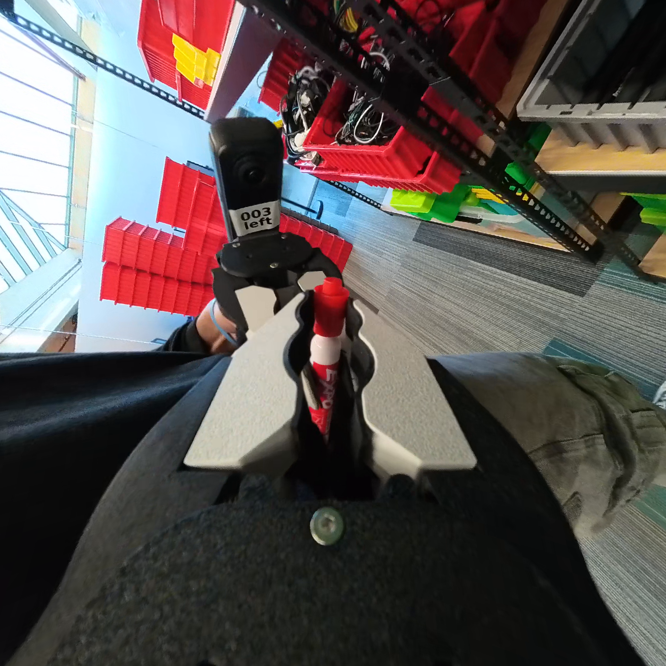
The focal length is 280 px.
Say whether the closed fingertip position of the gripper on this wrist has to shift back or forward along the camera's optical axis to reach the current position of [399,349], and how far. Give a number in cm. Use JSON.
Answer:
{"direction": "back", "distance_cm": 5.4}

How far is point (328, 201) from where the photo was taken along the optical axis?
105.95 inches

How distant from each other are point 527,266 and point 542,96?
0.875 metres

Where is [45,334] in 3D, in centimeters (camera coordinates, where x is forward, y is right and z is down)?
(490.0, -503.9, 2.7)

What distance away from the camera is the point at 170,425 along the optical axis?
0.072 m

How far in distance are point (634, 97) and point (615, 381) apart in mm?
386

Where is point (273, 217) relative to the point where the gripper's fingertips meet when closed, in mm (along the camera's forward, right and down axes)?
(74, -47, -78)

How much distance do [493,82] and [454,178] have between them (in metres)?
0.167

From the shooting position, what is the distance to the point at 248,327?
0.175 meters

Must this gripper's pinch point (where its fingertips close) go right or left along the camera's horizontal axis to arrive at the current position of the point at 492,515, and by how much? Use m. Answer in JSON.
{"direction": "right", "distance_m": 0.032}

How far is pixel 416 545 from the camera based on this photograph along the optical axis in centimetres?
4.7

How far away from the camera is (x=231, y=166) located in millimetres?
172

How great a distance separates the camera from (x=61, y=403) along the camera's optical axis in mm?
195

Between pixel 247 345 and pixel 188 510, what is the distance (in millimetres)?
55

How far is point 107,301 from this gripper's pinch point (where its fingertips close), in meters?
3.412

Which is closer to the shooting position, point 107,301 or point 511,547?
point 511,547

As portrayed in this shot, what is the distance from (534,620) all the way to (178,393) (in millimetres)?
221

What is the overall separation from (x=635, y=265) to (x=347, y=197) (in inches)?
79.39

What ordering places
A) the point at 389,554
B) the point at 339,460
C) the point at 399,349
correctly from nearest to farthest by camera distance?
the point at 389,554 < the point at 399,349 < the point at 339,460

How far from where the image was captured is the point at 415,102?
0.463 m

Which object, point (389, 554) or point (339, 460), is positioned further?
point (339, 460)

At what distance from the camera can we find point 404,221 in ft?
5.731

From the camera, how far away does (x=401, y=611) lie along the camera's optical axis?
40mm

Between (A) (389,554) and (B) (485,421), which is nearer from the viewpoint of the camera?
(A) (389,554)

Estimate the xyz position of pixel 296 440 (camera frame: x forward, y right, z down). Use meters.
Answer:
(0.071, -0.009, 0.027)

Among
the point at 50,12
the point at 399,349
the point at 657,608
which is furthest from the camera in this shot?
the point at 50,12

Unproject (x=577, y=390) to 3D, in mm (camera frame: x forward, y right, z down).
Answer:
(355, 310, 73)
